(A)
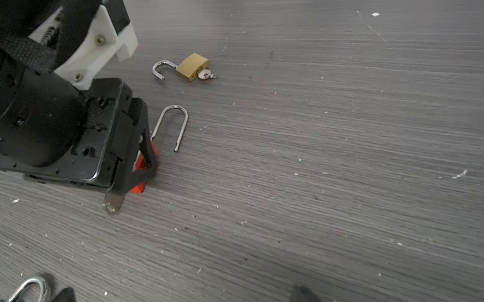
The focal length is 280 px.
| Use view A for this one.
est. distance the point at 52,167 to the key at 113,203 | 91 mm |
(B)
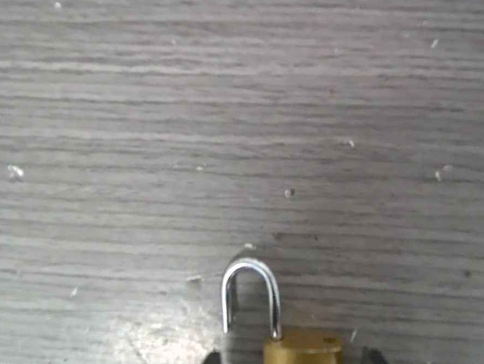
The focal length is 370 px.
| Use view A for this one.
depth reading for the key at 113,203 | 238 mm |
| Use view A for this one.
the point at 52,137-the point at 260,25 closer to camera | The point at 52,137 |
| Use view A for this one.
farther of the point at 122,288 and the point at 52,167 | The point at 122,288 |
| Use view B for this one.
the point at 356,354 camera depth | 101 mm |
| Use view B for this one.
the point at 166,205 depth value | 107 mm |
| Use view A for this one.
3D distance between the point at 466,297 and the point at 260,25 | 329 mm |
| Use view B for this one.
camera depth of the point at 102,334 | 115 mm |
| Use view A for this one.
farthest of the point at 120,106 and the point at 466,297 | The point at 466,297 |
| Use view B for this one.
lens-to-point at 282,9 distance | 94 mm |
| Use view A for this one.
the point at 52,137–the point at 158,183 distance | 121 mm |
